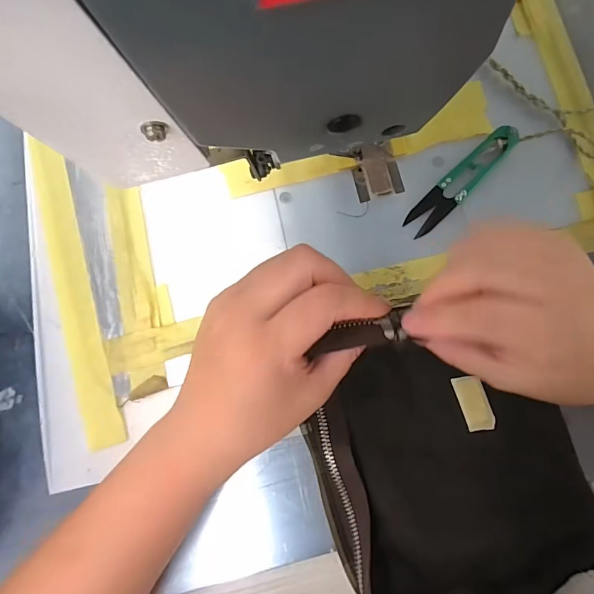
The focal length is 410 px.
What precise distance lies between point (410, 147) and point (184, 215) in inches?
6.86

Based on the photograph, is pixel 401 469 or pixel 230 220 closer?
pixel 401 469

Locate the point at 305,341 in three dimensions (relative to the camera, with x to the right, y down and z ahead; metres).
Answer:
(0.006, 0.018, 0.181)

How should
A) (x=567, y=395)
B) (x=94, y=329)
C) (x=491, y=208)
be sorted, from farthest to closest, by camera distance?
(x=94, y=329) > (x=491, y=208) > (x=567, y=395)

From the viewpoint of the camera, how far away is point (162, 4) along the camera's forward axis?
11.0 cm

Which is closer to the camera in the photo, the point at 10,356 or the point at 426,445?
the point at 426,445

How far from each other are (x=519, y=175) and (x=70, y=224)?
1.069 ft

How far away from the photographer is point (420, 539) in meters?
0.253

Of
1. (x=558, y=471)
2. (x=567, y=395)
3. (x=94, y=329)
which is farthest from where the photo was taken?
(x=94, y=329)

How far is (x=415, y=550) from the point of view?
25.4 centimetres

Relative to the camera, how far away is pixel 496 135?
270mm

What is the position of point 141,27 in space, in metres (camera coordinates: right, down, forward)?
(-0.040, -0.071, 0.111)

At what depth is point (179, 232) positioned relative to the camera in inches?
12.23

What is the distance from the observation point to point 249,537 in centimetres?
61.7

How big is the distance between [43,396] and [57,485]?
0.185 feet

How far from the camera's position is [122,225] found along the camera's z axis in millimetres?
312

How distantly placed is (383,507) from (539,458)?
0.338ft

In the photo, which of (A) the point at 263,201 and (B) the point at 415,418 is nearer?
(B) the point at 415,418

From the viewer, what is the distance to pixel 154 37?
0.376 ft

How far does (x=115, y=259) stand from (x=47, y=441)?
12.4 cm

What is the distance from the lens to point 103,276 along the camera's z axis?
1.011 feet

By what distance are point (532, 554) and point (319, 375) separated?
6.89 inches

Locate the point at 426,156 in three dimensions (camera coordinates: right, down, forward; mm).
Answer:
(99, -107, 289)
